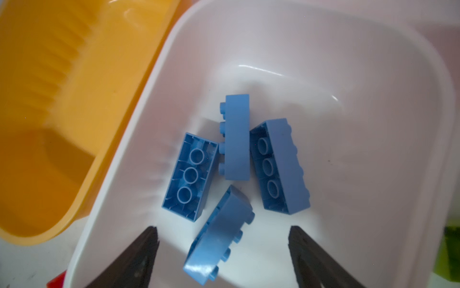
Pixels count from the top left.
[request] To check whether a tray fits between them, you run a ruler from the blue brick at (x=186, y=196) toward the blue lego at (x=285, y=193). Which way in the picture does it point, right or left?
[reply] right
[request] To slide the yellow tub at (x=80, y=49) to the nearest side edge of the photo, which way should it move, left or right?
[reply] left
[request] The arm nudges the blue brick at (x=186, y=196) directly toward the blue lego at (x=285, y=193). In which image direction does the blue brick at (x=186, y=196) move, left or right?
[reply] right
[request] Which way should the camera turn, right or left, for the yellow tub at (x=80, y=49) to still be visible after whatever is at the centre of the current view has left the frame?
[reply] left
